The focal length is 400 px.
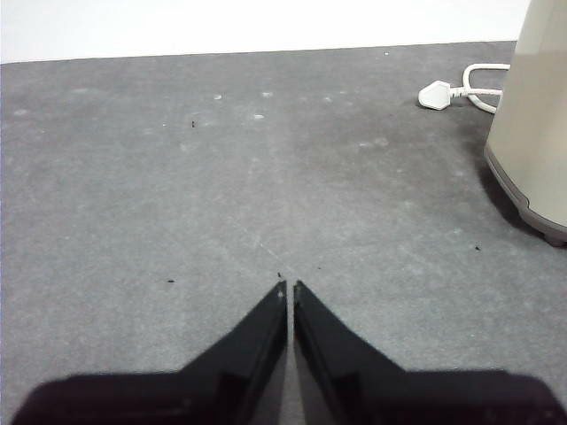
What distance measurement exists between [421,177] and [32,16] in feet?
2.072

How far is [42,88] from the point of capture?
21.73 inches

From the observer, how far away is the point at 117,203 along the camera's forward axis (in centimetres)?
34.2

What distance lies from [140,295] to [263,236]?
3.77 inches

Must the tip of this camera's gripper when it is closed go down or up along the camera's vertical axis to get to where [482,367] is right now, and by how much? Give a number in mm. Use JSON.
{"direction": "down", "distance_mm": 58}

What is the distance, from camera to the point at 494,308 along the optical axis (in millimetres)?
252

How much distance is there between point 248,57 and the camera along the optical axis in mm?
661

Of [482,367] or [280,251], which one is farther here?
[280,251]

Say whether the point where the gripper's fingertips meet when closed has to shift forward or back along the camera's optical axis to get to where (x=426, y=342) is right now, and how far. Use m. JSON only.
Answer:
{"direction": "forward", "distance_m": 0.101}

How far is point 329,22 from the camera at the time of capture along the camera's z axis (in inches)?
26.69

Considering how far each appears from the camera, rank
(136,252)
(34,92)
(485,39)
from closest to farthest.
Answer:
1. (136,252)
2. (34,92)
3. (485,39)

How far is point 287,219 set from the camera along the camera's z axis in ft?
1.066

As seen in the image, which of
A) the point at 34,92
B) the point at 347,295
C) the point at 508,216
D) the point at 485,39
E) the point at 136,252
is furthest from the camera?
the point at 485,39

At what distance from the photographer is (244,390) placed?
7.0 cm

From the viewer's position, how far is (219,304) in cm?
25.6

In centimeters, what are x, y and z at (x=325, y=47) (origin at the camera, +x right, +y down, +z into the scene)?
(6.2, -28.9, 70.2)

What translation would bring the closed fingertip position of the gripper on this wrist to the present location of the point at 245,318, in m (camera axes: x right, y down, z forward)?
(-0.011, 0.000, -0.030)

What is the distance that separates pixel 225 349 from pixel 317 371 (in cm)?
2.0

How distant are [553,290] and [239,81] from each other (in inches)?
18.28

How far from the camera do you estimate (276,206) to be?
1.109 ft

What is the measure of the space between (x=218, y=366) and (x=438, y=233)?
10.37 inches

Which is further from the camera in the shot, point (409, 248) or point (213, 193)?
point (213, 193)

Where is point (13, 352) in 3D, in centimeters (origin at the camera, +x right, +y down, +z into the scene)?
(-15.7, 8.0, 22.9)

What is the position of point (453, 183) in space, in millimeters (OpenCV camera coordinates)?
(147, -26, 364)

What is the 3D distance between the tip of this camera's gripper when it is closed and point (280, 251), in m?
0.162

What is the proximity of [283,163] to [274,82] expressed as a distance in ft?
0.731

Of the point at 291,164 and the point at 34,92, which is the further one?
the point at 34,92
